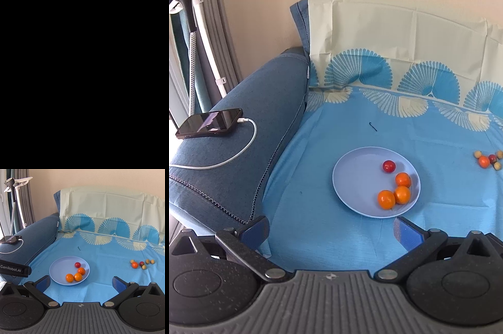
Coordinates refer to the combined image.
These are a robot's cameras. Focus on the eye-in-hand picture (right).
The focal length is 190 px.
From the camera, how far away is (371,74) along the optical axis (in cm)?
64.1

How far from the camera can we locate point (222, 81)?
65.9cm

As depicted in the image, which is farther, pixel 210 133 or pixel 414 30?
pixel 414 30

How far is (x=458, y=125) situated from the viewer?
1.862 feet

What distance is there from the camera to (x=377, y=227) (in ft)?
1.150

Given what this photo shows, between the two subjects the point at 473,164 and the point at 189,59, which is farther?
the point at 189,59

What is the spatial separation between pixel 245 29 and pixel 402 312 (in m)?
1.110

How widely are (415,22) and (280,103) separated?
55.6 cm

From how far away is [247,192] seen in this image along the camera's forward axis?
32.8 centimetres

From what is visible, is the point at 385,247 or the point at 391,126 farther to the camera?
the point at 391,126

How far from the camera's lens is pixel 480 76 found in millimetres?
552

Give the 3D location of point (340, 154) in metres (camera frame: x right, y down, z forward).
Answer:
(0.012, -0.032, 0.487)

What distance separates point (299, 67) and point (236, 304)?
695 millimetres

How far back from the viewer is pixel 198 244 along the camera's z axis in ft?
0.220

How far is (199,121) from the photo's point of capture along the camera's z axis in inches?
12.82

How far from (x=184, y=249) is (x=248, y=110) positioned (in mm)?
372

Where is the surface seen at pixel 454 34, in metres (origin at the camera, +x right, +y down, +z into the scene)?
(0.447, -0.501, 0.484)
